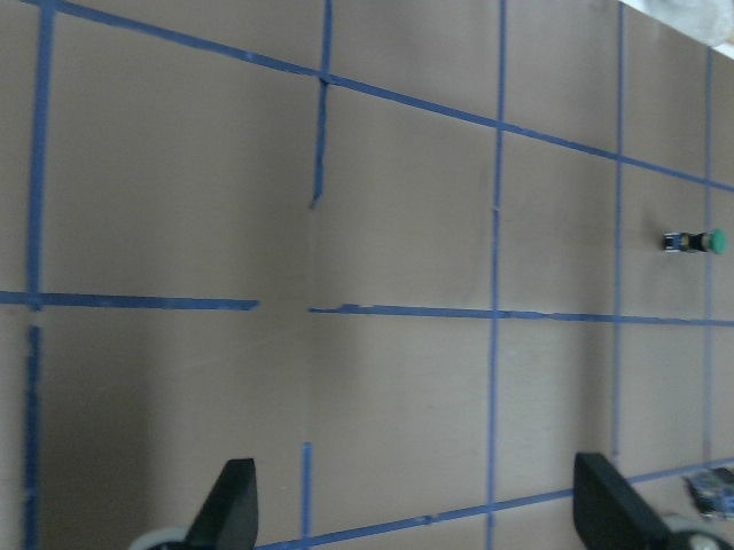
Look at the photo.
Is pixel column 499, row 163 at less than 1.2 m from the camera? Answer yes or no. yes
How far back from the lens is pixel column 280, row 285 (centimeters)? That's 53.2 cm.
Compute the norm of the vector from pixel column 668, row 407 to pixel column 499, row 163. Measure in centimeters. Approximately 50.5 cm.
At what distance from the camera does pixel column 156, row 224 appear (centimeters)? Somewhere near 47.4 cm.
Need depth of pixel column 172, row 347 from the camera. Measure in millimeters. I'd estimate 482 mm.
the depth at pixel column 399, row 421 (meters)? Depth: 0.604 m.
